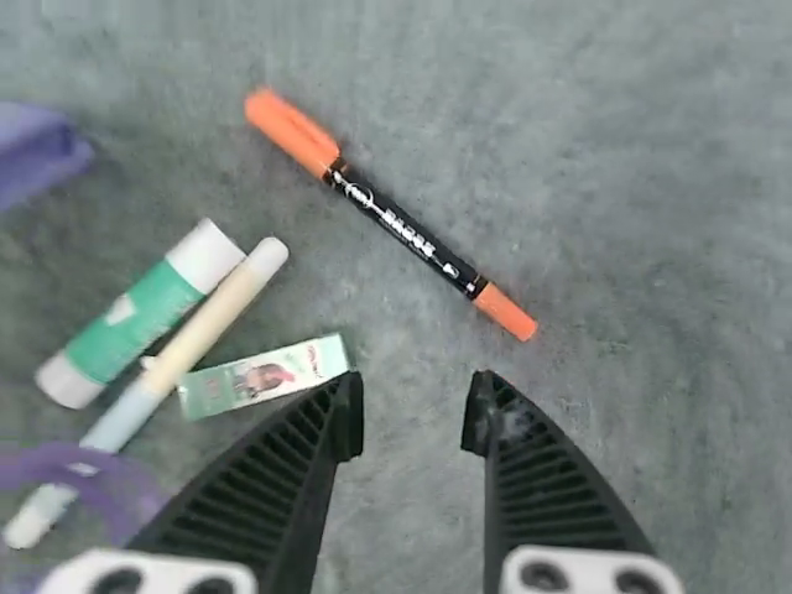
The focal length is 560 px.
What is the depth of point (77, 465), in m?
0.20
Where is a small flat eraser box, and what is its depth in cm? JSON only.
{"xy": [261, 373], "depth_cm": 19.6}
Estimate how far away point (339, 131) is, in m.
0.23
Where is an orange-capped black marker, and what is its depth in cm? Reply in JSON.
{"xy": [390, 223], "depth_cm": 21.3}
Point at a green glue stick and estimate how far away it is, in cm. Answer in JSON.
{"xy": [142, 316], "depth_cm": 19.5}
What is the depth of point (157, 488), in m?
0.21
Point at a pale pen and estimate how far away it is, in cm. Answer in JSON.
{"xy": [187, 348], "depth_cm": 20.3}
